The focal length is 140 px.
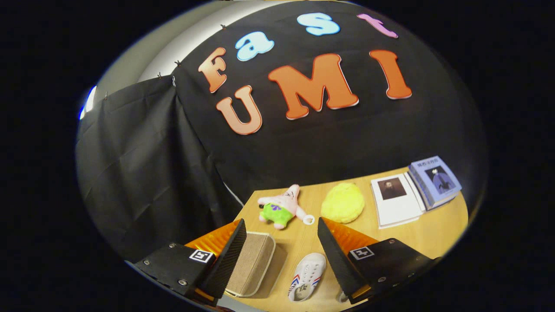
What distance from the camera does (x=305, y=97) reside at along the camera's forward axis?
65.7cm

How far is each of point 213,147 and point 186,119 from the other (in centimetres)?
38.9

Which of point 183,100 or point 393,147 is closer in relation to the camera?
point 393,147

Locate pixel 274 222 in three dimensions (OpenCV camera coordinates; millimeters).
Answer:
(-29, 305, 566)

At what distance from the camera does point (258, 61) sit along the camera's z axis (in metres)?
0.610

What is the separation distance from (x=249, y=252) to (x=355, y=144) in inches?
29.02

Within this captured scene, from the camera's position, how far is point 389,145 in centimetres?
61.0

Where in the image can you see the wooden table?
(433, 236)

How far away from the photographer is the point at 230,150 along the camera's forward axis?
3.400 feet

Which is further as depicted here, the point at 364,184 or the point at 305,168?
the point at 305,168

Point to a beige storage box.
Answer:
(253, 271)

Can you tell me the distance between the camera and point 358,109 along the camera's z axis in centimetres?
59.1

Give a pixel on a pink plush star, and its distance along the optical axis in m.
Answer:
(281, 207), 0.587 m

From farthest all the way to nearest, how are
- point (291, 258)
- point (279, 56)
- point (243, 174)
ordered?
point (243, 174)
point (279, 56)
point (291, 258)

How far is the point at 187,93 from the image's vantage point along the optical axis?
2.918ft

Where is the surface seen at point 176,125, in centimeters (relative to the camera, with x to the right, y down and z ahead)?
(-86.6, -34.5, 91.1)

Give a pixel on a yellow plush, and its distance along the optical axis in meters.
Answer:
(342, 202), 0.449 meters

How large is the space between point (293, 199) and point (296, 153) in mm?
336

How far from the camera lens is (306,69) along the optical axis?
56.9cm

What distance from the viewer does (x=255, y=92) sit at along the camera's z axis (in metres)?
0.733

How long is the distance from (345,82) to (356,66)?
0.423ft
